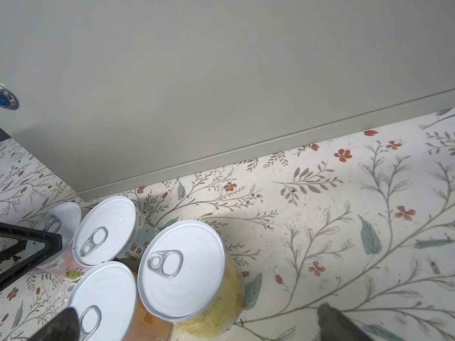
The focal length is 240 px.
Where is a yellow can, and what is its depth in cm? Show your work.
Location: (190, 280)
Opposite edges: (145, 307), (231, 258)
Size in pixels = sqrt((231 - 145)^2 + (307 - 258)^2) = 99 px
Physical size ≈ 7.3 cm
Distance from the camera = focal length * physical size / size in pixels = 240 * 7.3 / 99 = 17.7 cm
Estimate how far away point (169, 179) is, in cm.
34.8
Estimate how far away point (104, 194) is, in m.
0.382
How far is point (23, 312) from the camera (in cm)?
30.8
